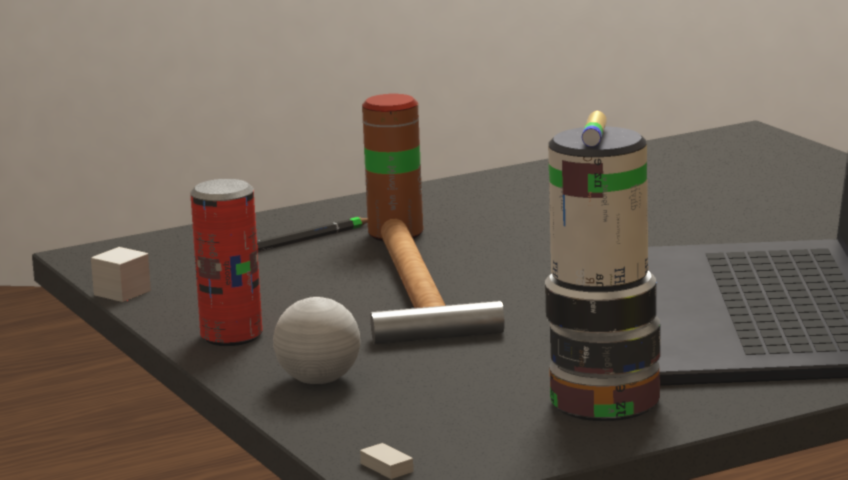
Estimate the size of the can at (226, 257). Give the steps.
True span: about 14.1 cm
Edge pixels: (221, 179), (232, 345)
Span in pixels = sqrt((232 - 221)^2 + (345 - 179)^2) = 166 px
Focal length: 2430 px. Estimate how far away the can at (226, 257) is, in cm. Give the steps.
Depth = focal length * true span / span in pixels = 2430 * 14.1 / 166 = 206.4 cm
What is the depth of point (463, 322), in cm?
204.0
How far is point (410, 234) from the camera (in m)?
2.309
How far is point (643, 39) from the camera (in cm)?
474.2
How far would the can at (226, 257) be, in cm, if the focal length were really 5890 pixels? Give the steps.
Depth = focal length * true span / span in pixels = 5890 * 14.1 / 166 = 500.3 cm
